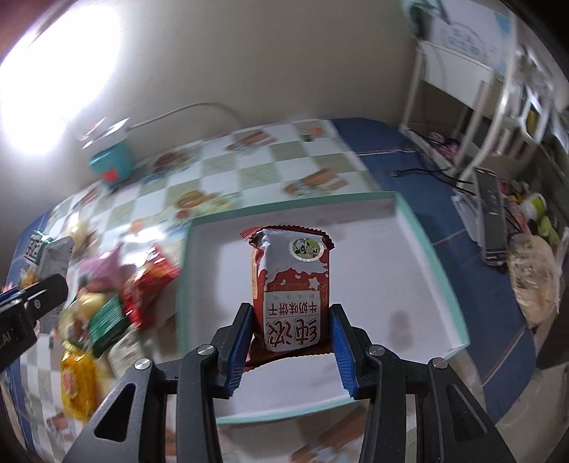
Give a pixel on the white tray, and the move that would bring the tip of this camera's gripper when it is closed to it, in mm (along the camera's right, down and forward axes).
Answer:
(408, 278), offset (150, -2, 114)

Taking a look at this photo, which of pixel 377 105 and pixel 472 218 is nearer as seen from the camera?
pixel 472 218

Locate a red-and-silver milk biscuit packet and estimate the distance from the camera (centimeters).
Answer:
(293, 281), 10.8 centimeters

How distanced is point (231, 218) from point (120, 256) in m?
0.193

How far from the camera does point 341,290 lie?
0.779 ft

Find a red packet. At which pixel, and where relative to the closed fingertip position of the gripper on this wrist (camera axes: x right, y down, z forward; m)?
(149,281), offset (-0.148, -0.004, 0.068)

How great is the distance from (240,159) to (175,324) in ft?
0.989

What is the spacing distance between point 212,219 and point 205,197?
3.10 inches

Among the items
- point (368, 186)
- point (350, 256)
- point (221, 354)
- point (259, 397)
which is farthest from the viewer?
point (368, 186)

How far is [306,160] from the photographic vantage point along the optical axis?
0.366 m

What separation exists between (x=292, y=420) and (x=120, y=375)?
194 mm

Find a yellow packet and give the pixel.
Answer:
(76, 377)

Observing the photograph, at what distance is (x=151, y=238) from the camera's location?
11.06 inches

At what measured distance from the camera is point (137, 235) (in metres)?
0.284

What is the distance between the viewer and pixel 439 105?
1.459 ft

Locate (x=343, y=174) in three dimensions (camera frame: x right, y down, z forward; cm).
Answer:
(9.2, -12.9, 34.4)

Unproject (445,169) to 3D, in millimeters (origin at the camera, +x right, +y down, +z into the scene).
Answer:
(349, -180, 369)

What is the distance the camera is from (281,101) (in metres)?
0.411

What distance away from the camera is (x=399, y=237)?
27.6 centimetres

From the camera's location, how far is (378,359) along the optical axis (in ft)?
0.227

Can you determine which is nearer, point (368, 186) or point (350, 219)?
point (350, 219)
